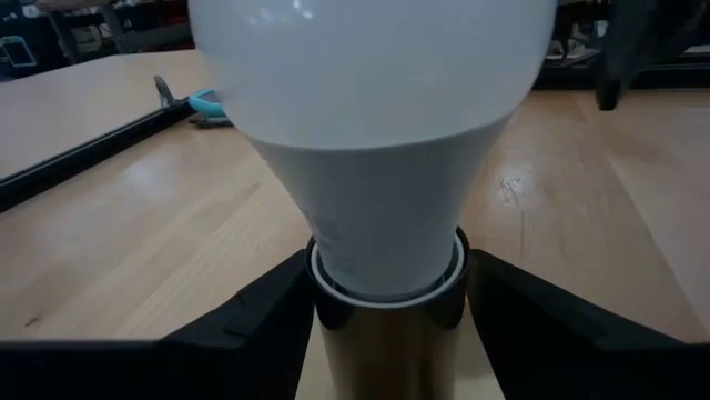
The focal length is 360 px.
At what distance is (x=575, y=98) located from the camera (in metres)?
0.398

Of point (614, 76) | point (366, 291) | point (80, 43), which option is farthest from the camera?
point (80, 43)

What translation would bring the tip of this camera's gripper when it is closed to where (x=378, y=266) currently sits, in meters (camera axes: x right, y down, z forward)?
(-0.006, -0.006, -0.035)

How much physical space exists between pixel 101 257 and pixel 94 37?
358.3 centimetres

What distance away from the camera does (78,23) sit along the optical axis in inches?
110.54

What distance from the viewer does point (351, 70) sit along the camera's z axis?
0.047m

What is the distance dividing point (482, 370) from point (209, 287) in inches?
5.83

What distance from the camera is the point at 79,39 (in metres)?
2.854

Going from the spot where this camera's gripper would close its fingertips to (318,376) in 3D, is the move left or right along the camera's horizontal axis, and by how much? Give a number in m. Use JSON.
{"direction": "left", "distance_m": 0.027}

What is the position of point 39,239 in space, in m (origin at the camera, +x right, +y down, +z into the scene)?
(-0.238, 0.027, 0.265)

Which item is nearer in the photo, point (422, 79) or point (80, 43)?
point (422, 79)

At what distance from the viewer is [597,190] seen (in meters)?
0.243

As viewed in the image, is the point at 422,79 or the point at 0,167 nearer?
the point at 422,79

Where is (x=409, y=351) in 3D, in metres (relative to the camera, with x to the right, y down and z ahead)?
(0.013, 0.037, 0.090)

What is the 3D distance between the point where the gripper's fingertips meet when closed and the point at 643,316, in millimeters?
130

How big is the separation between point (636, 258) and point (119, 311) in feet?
0.912

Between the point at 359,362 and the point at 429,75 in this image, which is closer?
the point at 429,75

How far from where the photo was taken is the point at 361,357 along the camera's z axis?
0.093 meters

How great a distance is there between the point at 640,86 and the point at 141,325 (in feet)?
1.689

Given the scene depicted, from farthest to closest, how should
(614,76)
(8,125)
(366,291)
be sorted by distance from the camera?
(8,125)
(614,76)
(366,291)

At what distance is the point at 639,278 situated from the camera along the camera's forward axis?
17.6 cm

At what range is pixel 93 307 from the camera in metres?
0.199

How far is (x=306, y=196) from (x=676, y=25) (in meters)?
0.174

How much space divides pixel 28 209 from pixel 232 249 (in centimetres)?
22.0

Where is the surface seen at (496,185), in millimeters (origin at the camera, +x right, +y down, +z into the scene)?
(102, -13, 264)

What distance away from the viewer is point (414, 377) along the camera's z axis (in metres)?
0.096

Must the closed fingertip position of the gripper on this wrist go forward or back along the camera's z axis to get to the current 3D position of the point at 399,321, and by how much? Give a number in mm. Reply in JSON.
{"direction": "back", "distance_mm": 27}
